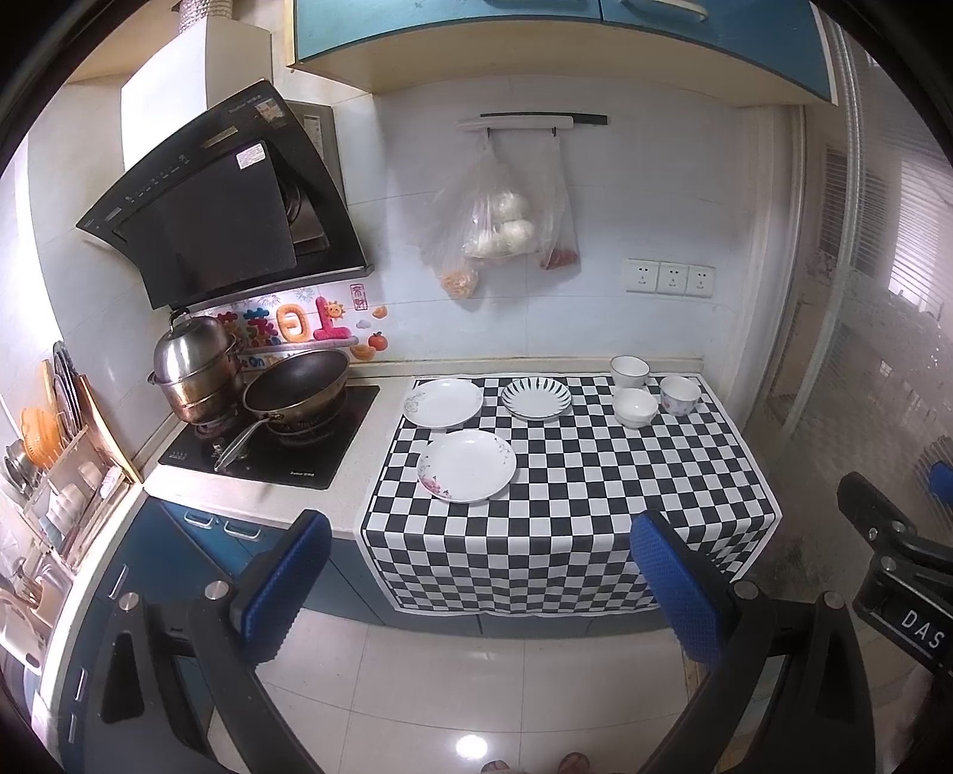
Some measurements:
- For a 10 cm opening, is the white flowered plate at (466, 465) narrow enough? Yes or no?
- no
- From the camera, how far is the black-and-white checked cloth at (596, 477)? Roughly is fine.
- roughly 78 cm
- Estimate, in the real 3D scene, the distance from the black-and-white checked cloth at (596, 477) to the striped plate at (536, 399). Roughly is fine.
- roughly 32 cm
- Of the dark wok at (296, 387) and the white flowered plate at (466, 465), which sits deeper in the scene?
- the dark wok
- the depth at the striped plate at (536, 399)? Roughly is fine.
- roughly 102 cm
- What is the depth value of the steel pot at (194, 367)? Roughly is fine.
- roughly 84 cm
